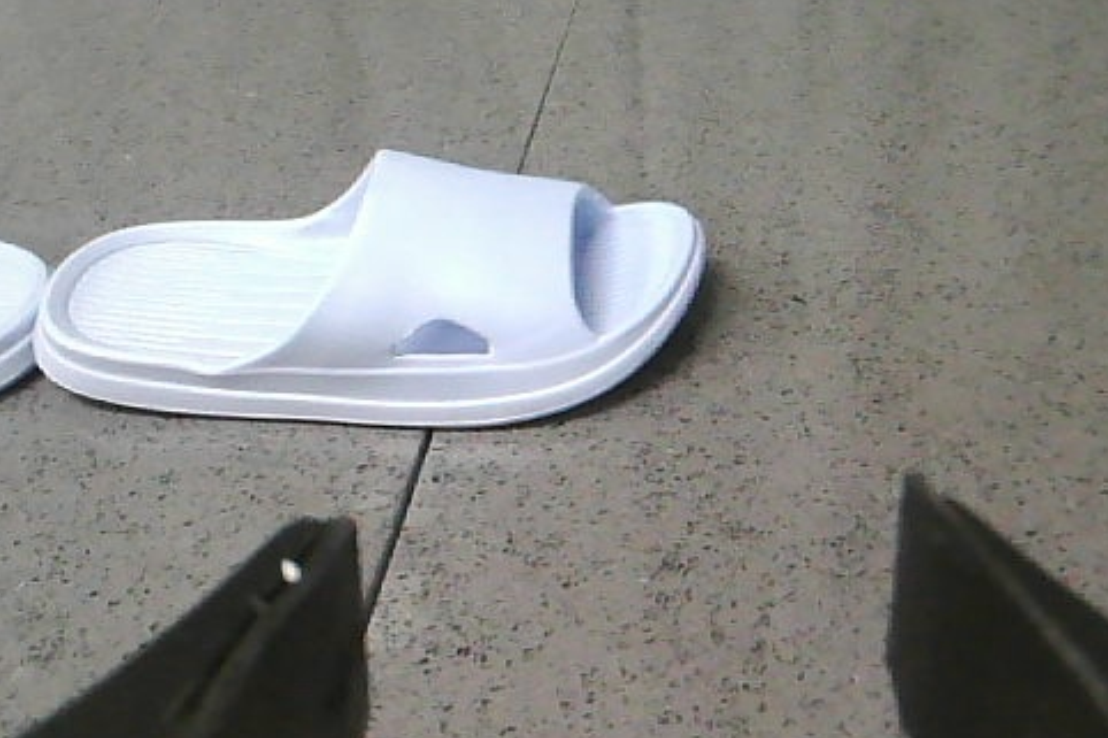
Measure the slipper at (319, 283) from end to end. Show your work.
Actual size ≈ 23.1 cm
Opposite edges: (57, 269), (688, 304)
Apparent size = sqrt((688 - 57)^2 + (304 - 269)^2) = 632 px
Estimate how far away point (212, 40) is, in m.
0.643
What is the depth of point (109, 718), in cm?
7.8
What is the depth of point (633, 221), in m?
0.424
